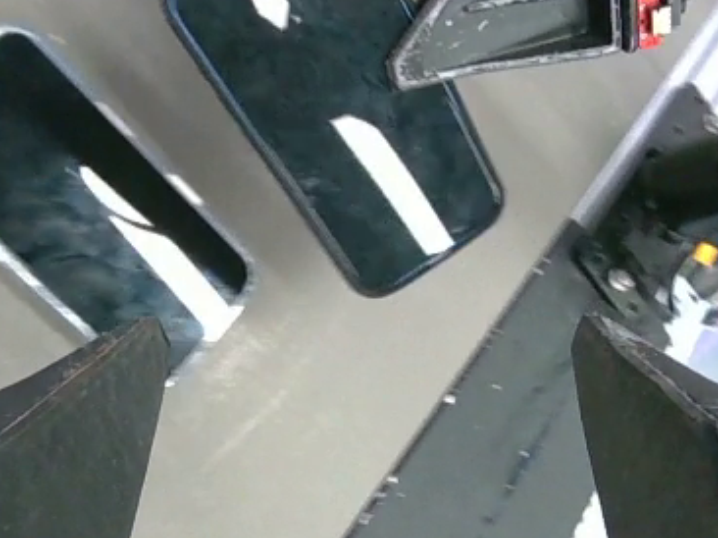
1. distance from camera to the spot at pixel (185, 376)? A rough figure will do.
33 centimetres.
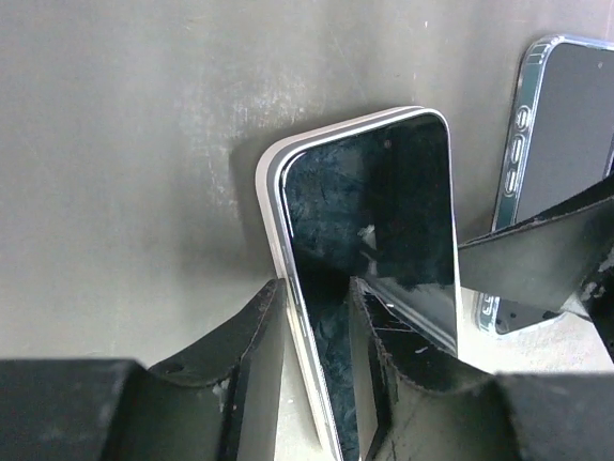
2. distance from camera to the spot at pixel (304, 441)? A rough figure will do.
19 centimetres.
